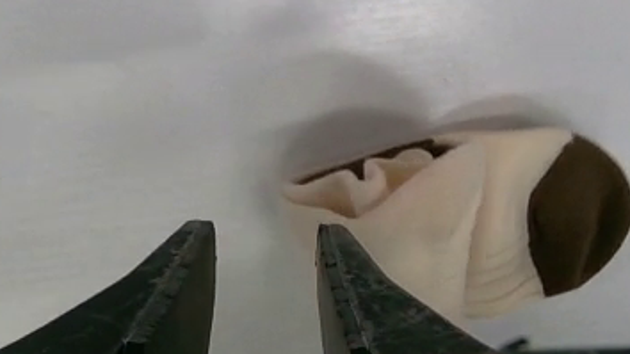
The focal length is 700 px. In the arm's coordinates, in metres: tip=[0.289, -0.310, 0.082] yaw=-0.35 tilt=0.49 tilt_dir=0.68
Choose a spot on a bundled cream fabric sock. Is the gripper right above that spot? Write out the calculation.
Bundled cream fabric sock: at (486, 221)
Going straight down, the gripper lands at: (210, 112)
Gap right in the image ≈ 0.088 m
Gap up in the image ≈ -0.043 m
Image right, in the arm's axes = (cos(yaw), sin(yaw)) = (cos(-0.35), sin(-0.35)) = (0.939, -0.343)
Image up, in the arm's axes = (-sin(yaw), cos(yaw)) = (0.343, 0.939)
Move = gap right × image right + gap up × image up = 0.088 × (0.939, -0.343) + (-0.043) × (0.343, 0.939) = (0.068, -0.071) m
Target = tip + move = (0.289, -0.310) + (0.068, -0.071) = (0.357, -0.381) m
Length of the move = √(0.068² + (-0.071)²) = 0.098 m
Lined up (within 0.02 m)? 0.098 ≥ 0.02, so no
